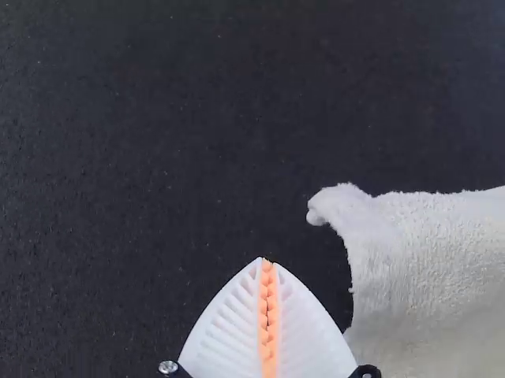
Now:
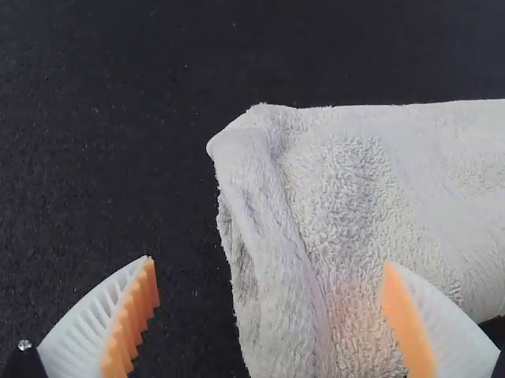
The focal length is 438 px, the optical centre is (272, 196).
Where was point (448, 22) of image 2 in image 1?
out of view
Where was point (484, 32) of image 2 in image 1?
out of view
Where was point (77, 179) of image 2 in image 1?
out of view
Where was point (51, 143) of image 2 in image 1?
out of view
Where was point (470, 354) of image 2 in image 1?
out of view
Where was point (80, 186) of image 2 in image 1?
out of view
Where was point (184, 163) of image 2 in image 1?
out of view
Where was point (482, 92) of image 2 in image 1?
out of view
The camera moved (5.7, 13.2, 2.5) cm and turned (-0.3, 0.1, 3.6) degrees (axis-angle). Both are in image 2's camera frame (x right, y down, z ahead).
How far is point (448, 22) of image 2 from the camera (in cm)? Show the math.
Same point in image 1: out of view, so can't triangulate
Depth by eye ≈ 21.6 cm
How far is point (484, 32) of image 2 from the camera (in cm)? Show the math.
Same point in image 1: out of view, so can't triangulate
Depth by eye ≈ 22.2 cm
